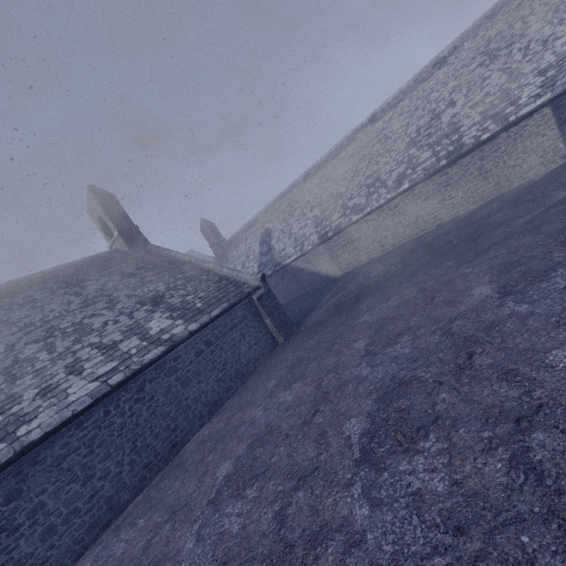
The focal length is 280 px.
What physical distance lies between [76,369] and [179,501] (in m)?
5.14

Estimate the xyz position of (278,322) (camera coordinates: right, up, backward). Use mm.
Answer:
(-231, -1872, -13461)

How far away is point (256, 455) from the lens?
6160mm

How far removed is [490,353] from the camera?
4.84 metres

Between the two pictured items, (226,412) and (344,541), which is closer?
(344,541)

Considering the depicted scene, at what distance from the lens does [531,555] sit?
94.7 inches

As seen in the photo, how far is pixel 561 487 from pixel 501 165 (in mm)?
16305

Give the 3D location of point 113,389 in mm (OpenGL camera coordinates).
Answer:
(-4881, -3071, -8156)

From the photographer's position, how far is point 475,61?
16266 millimetres

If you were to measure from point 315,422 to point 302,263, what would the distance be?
1733 centimetres

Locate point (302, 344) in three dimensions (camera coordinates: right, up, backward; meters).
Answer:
(0.77, -2.48, -11.44)

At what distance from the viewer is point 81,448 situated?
7332 millimetres

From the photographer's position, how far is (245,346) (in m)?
12.1

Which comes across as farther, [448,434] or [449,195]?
[449,195]

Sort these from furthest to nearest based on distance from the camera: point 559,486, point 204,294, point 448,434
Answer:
1. point 204,294
2. point 448,434
3. point 559,486

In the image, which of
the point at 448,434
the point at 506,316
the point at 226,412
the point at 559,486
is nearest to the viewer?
the point at 559,486

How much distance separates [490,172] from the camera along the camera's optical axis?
1459 cm

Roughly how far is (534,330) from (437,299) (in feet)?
10.6

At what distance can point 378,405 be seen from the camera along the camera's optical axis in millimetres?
5324

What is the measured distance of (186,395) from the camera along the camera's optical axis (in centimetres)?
962

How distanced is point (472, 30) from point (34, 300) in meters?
27.6

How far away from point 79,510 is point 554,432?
378 inches

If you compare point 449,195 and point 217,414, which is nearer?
point 217,414
